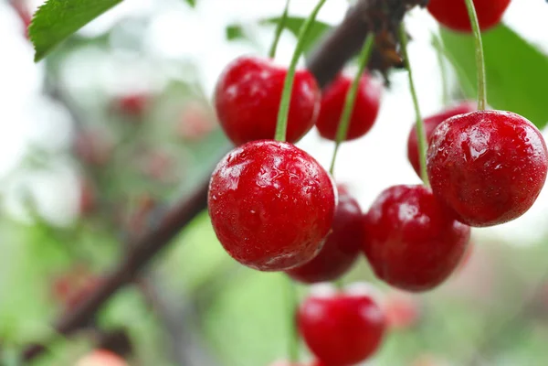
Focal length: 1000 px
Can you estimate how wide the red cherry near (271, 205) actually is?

About 20 millimetres, judging by the image.

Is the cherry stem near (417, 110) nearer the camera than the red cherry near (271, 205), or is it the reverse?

The red cherry is nearer.

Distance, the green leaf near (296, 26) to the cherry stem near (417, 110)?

Looks like 65 millimetres.

